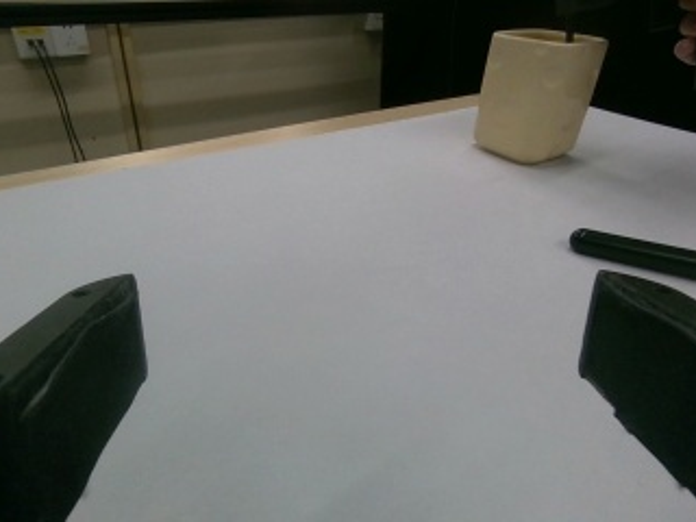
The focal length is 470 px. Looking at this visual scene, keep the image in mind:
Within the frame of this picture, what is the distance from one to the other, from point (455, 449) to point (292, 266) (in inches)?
5.82

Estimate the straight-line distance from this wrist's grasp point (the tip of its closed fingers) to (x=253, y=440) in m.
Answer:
0.107

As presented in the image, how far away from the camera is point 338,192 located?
0.389 metres

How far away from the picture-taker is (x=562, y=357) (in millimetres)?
243

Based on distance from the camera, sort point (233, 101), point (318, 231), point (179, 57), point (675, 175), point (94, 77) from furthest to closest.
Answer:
point (233, 101)
point (179, 57)
point (94, 77)
point (675, 175)
point (318, 231)

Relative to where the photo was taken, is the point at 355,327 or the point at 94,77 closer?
the point at 355,327

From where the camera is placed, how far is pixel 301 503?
0.169 meters

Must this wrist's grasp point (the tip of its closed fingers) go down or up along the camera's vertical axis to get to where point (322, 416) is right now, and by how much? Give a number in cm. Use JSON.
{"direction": "down", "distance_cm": 5.9}

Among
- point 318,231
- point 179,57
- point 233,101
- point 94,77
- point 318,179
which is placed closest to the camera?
point 318,231

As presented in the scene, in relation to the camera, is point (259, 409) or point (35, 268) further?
point (35, 268)

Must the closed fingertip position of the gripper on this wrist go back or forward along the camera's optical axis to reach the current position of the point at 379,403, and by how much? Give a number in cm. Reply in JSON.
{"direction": "forward", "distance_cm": 9.6}

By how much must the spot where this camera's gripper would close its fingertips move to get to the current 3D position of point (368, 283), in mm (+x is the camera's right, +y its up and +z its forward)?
(10, -6, 171)

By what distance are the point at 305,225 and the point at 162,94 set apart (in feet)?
4.301

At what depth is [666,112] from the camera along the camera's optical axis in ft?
3.245

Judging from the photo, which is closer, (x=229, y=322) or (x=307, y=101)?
(x=229, y=322)

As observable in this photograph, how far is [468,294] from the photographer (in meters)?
0.282

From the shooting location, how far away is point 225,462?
18.0 cm

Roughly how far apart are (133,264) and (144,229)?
0.144ft

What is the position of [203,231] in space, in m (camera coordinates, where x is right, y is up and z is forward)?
(-0.102, 0.021, 0.325)

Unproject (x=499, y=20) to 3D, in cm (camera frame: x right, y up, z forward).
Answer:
(40.7, 65.2, 130.4)

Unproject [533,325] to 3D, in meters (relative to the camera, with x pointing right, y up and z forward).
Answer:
(0.100, -0.035, 0.263)

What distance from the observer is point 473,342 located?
0.810ft

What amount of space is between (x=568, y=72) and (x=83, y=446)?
0.456m

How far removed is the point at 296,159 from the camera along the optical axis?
0.446 metres

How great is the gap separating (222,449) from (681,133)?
0.631 meters

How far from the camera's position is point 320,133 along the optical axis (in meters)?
0.567

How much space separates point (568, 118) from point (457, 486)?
37.8 centimetres
